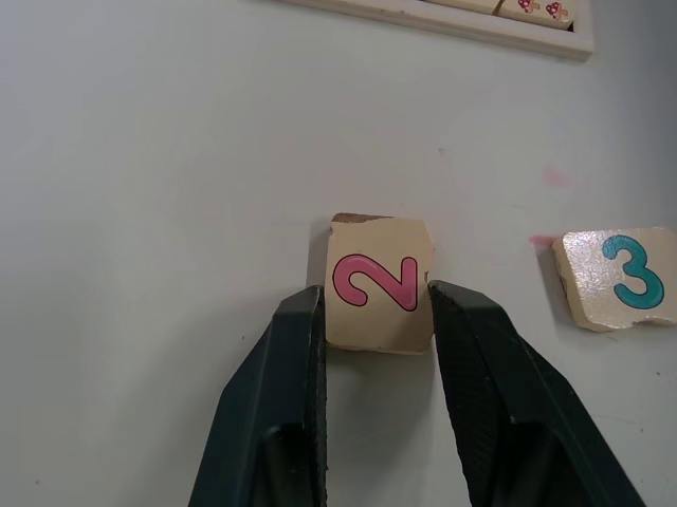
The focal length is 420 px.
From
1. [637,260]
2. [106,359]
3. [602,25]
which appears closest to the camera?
[106,359]

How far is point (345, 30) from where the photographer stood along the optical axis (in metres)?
0.14

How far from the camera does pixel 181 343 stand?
0.310 feet

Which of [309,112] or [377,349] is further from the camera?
[309,112]

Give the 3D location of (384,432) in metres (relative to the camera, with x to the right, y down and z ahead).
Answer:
(0.010, 0.040, 0.092)

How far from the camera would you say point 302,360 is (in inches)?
2.66

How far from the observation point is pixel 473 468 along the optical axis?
73 millimetres

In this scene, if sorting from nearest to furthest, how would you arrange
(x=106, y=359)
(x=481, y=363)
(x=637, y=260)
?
(x=481, y=363) → (x=106, y=359) → (x=637, y=260)

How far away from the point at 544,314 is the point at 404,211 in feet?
0.15

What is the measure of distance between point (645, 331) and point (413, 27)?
118 mm

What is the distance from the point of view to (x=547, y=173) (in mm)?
124

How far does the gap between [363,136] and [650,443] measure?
0.346 ft

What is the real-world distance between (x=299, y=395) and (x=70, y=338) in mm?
62

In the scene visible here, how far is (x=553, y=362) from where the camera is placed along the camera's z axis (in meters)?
0.10

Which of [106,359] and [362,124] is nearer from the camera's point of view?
[106,359]

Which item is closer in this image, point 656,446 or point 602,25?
point 656,446

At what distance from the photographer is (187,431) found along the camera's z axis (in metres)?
0.09

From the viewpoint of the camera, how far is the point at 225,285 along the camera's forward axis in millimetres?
101

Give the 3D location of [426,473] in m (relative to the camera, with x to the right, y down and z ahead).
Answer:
(0.019, 0.047, 0.088)

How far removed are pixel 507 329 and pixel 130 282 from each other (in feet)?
0.27

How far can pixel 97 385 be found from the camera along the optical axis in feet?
0.29

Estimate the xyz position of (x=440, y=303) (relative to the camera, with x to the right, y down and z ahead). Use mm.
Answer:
(22, 11, 92)
